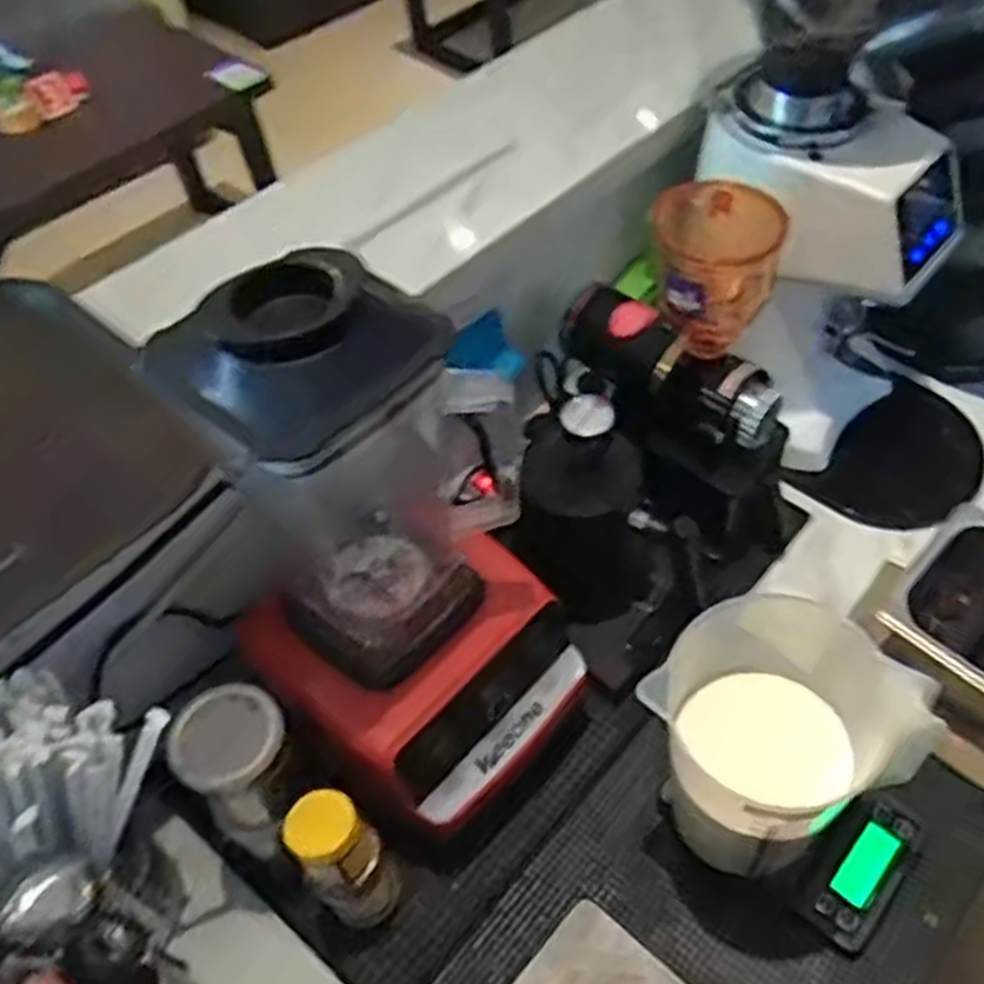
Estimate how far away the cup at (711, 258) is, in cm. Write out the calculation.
Edges: (716, 181), (716, 358)
Actual span ≈ 14.2 cm
Span in pixels = 358 - 181 = 177 px
Focal length ≈ 940 px
Depth = focal length * actual span / span in pixels = 940 * 14.2 / 177 = 75.4 cm
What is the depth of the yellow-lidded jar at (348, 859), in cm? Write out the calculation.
Edges: (303, 794), (381, 924)
Actual span ≈ 11.1 cm
Span in pixels = sqrt((381 - 303)^2 + (924 - 794)^2) = 152 px
Depth = focal length * actual span / span in pixels = 940 * 11.1 / 152 = 68.6 cm
